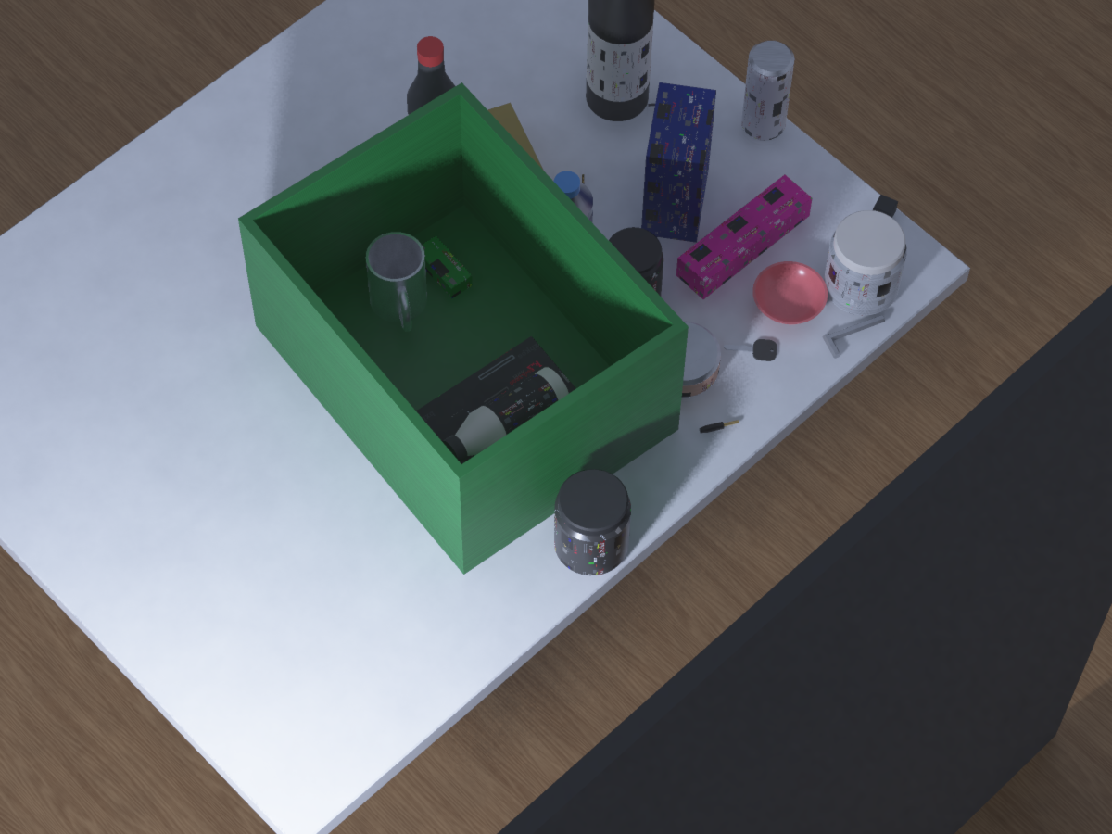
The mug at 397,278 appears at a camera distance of 10 ft.
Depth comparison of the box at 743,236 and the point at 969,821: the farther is the point at 969,821.
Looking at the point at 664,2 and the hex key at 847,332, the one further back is the point at 664,2.
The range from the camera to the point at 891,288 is 10 ft.
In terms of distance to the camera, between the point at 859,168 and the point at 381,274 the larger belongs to the point at 859,168.
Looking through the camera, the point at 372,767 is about 9 ft away.
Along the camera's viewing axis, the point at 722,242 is 10 ft out.
